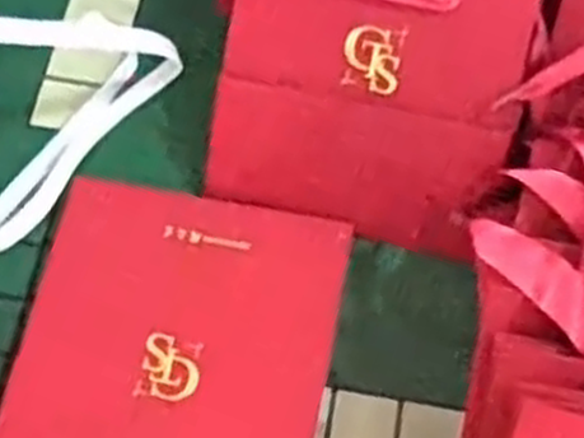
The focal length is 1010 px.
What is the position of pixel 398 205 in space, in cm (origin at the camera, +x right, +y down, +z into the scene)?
(5.2, -0.7, 49.3)

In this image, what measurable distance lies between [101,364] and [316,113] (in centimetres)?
15.6

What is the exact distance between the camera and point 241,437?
45.0 centimetres

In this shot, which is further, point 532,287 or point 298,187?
point 298,187

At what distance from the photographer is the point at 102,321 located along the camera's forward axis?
468 mm

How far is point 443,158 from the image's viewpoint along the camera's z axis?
0.487 metres

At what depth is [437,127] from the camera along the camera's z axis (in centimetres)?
48.3

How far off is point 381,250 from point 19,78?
209 millimetres

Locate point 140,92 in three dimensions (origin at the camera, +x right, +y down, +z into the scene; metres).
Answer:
(-0.079, -0.066, 0.526)

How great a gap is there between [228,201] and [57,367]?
0.372 feet

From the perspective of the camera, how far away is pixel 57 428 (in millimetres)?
453

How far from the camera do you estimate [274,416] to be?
45.2cm

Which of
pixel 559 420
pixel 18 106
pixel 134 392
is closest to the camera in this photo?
pixel 559 420

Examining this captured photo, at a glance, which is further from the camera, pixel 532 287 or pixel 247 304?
pixel 247 304

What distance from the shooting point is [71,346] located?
463 mm

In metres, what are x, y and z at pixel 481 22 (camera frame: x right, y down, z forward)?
(0.087, -0.090, 0.466)

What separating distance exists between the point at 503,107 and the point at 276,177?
0.370 ft

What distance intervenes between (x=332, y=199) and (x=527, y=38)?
0.388ft

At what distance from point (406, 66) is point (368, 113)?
29 mm

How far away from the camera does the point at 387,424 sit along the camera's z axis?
466mm

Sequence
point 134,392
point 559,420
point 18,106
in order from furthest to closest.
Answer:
point 18,106, point 134,392, point 559,420

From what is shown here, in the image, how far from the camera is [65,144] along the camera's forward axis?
1.684ft

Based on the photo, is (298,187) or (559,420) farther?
(298,187)
